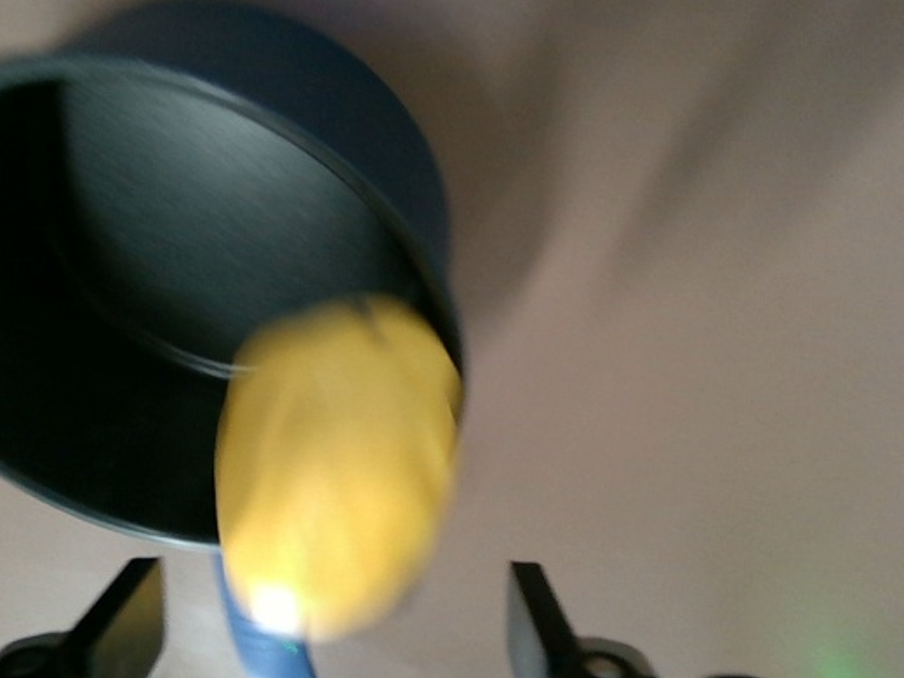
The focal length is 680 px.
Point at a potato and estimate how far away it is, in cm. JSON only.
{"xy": [338, 466], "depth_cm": 16.9}
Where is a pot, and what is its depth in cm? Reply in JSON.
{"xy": [53, 319], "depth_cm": 25.4}
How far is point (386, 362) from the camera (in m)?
0.175
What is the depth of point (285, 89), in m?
0.149
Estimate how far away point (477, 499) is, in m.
0.341
